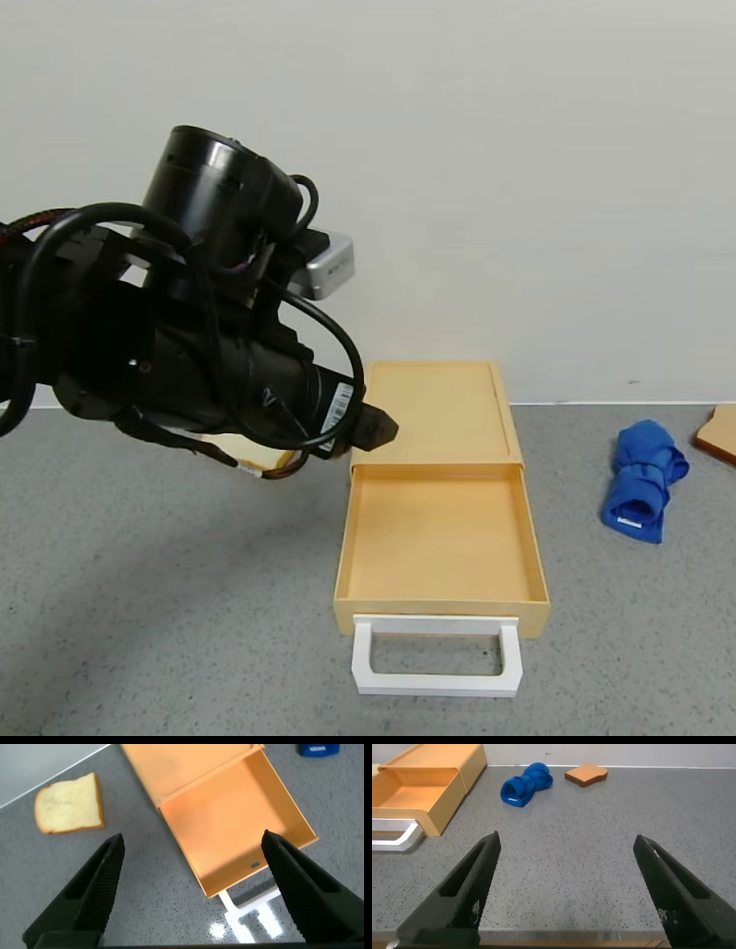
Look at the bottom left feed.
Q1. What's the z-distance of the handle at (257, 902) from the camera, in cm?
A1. Approximately 30.4 centimeters

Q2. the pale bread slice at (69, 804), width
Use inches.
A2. Approximately 5.4 inches

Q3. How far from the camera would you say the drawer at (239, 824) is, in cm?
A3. Approximately 35.1 centimeters

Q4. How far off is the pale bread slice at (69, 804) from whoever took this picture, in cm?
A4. Approximately 36.2 centimeters

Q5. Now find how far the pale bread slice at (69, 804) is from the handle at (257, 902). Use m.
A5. Approximately 0.395 meters

